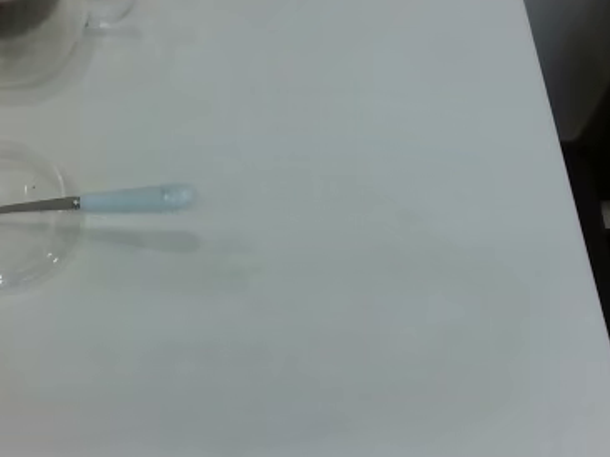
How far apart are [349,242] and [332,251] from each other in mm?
11

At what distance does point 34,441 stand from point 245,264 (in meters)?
0.14

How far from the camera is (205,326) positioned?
0.52 metres

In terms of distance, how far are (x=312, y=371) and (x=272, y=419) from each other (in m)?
0.03

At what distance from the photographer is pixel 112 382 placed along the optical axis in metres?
0.49

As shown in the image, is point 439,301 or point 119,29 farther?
point 119,29

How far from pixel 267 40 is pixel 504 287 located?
21.0 centimetres

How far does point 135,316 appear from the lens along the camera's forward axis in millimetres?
512

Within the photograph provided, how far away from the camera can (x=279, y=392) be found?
0.50 meters

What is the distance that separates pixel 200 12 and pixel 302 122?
0.333 feet

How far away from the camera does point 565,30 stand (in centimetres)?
100.0

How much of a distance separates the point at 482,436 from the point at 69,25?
33.2cm

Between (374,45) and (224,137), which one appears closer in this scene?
(224,137)

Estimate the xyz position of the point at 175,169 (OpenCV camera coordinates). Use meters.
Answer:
(-0.072, -0.033, 0.566)

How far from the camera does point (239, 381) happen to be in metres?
0.50

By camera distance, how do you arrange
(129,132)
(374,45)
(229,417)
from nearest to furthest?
1. (229,417)
2. (129,132)
3. (374,45)

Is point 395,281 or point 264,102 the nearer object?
point 395,281

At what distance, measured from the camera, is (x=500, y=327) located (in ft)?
1.76

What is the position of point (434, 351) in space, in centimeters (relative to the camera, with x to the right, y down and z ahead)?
(6.7, 6.4, 52.6)

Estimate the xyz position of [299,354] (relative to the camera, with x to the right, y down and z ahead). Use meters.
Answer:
(-0.003, 0.064, 0.514)

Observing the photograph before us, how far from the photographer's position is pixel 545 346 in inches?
21.09

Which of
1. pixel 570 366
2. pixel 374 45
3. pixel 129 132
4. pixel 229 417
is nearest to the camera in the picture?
pixel 229 417

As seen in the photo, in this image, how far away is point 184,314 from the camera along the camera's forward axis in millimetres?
517
